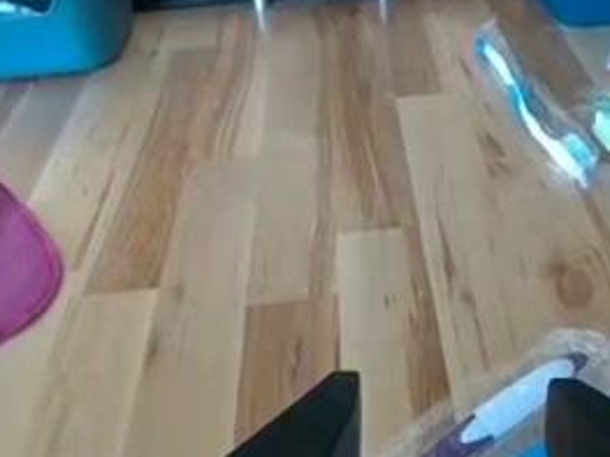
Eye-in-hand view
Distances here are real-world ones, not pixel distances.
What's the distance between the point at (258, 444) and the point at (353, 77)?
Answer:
approximately 18.8 in
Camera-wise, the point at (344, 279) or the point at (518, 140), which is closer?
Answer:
the point at (344, 279)
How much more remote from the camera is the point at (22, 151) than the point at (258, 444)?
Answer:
approximately 16.9 in
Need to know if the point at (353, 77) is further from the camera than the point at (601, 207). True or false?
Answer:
true
